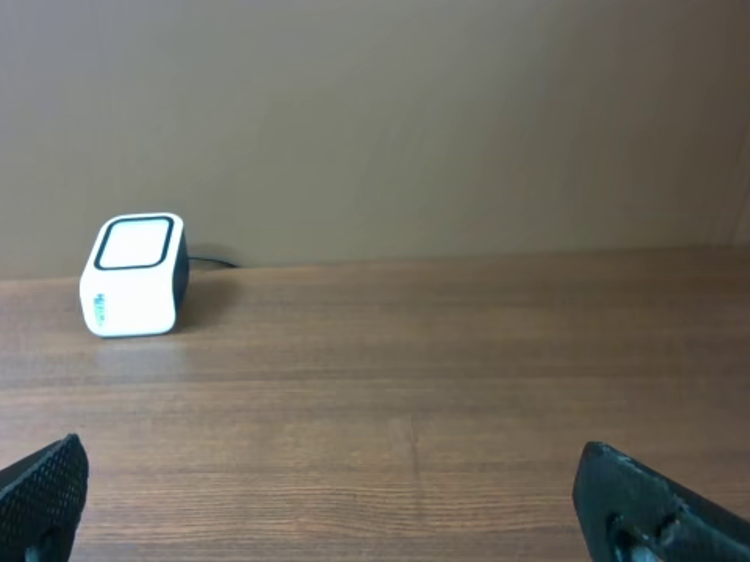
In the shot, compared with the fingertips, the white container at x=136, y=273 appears higher.
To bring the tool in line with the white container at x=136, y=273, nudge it left.
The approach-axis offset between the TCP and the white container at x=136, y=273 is 0.373 meters.
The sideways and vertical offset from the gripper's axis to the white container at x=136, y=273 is 0.190 meters left and 0.127 meters down.
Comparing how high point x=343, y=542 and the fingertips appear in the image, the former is lower.
